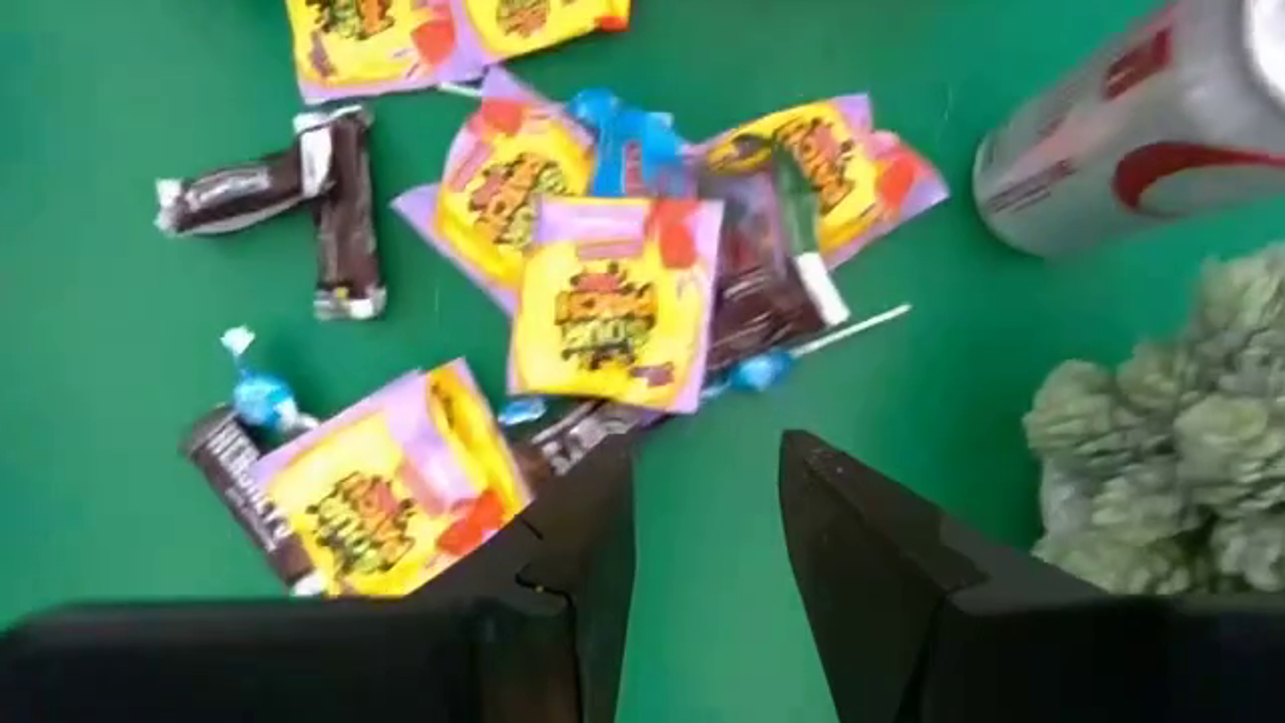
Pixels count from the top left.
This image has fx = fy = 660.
Q1. I'd like to know the width of the yellow Sour Patch packet at (617, 280). Answer in cm.
A1. ~7.1 centimeters.

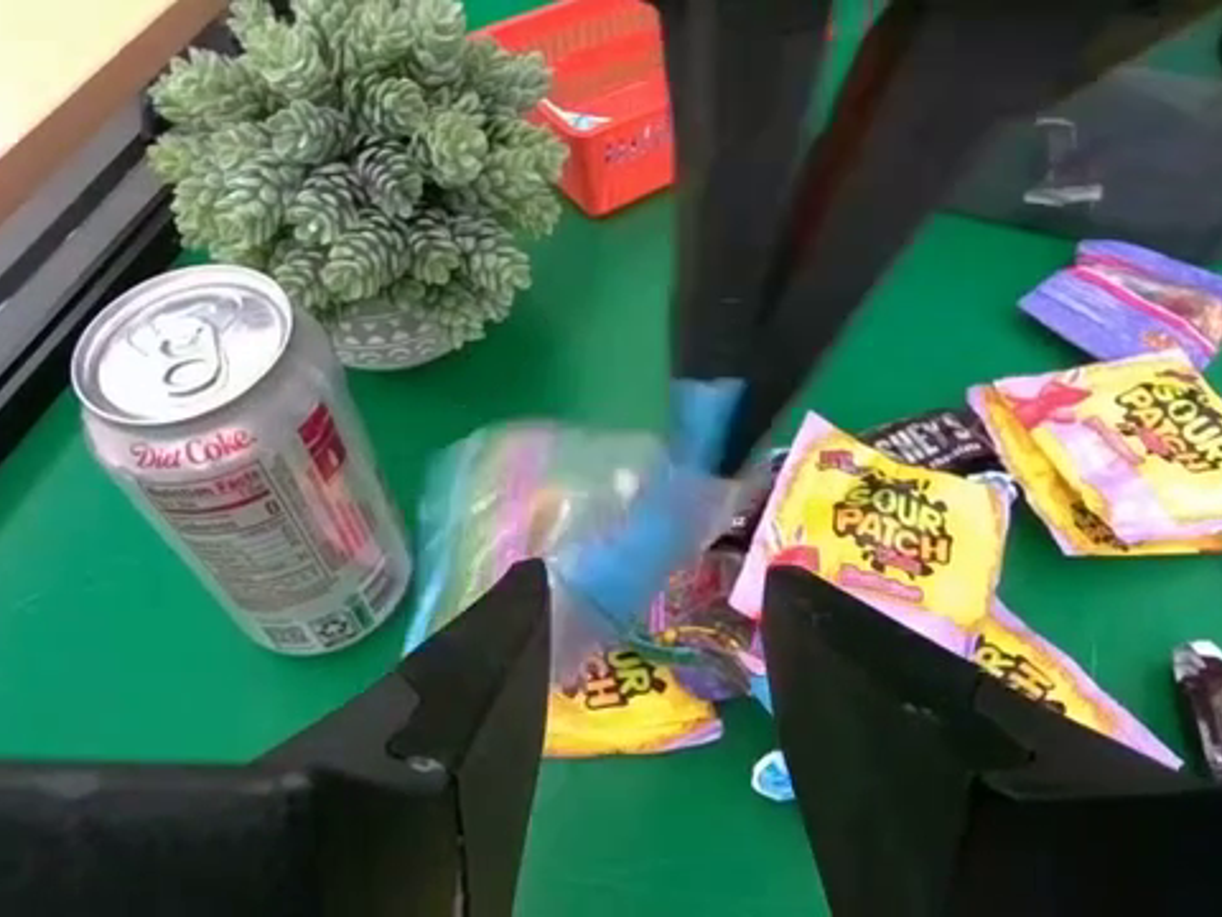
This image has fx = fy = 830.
Q2. I'd like to know the width of the silver can at (222, 421). Answer in cm.
A2. ~6.1 centimeters.

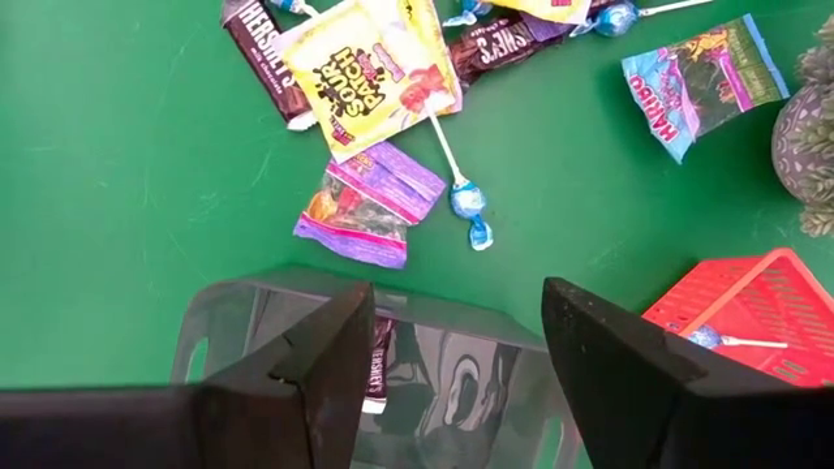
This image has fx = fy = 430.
Q3. I'd like to know the width of the purple packet at (374, 199). Answer in cm.
A3. ~6.0 centimeters.

